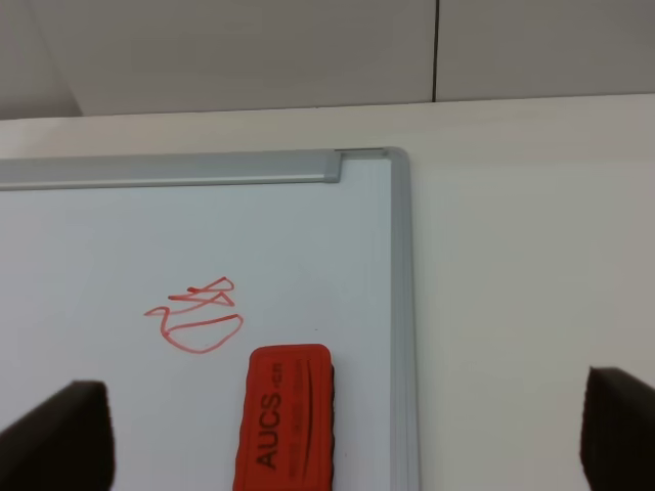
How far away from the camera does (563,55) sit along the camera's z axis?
625 millimetres

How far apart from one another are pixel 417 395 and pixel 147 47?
461 millimetres

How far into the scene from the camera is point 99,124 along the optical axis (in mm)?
709

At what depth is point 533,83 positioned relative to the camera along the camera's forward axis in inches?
25.59

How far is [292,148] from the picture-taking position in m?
0.638

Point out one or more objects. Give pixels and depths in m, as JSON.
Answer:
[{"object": "eraser", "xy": [281, 419], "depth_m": 0.387}]

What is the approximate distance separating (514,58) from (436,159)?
0.138 m

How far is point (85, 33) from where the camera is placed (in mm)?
645

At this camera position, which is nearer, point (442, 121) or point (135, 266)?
point (135, 266)

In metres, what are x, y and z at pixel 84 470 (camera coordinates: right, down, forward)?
(-0.042, 0.038, 0.107)

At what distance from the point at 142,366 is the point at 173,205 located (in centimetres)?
18.3

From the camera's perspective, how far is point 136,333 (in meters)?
0.478

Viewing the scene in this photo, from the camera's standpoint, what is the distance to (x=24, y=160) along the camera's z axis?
65.8 cm

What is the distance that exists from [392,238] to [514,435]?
19.3 cm

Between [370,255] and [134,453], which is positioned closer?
[134,453]

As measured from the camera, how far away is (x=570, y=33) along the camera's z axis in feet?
1.990

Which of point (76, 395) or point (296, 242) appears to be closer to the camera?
point (76, 395)

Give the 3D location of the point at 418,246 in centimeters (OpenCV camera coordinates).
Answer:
(7.8, -0.3, 52.0)
